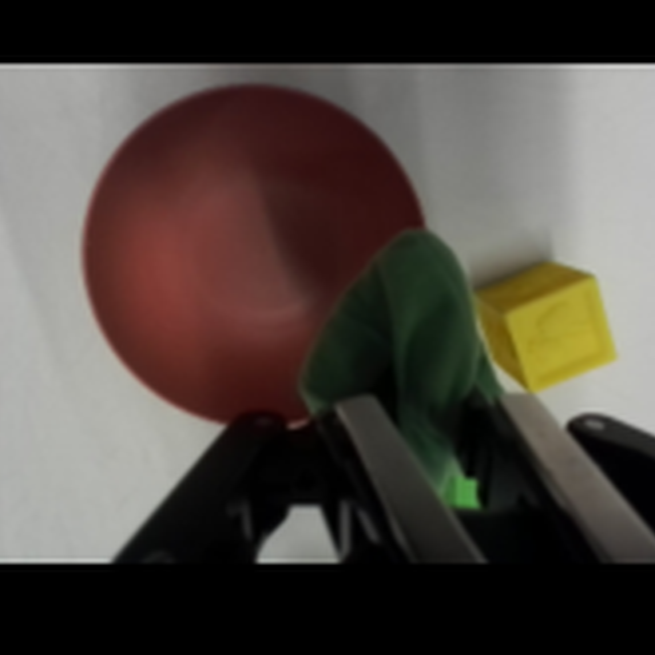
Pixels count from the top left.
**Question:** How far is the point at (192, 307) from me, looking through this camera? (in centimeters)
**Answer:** 29.7 cm

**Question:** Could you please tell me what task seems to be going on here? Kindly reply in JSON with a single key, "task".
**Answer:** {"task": "moving a soft green item with the gripper, possibly into or out of the bowl"}

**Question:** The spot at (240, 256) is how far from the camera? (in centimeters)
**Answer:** 29.6 cm

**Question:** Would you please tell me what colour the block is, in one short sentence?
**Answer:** The block is yellow.

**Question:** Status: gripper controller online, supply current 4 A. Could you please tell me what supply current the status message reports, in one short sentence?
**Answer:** The reported supply current is 4 A.

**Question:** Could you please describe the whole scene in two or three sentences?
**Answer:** A gripper with dark, metallic-looking jaws reaches in from the bottom of the view, with a soft green item between its jaws. Beyond it are a round red bowl on the left and a yellow block on the right. They rest on a pale surface.

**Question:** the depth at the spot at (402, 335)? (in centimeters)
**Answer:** 13.0 cm

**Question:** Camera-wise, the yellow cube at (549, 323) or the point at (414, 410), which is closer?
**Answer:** The point at (414, 410)

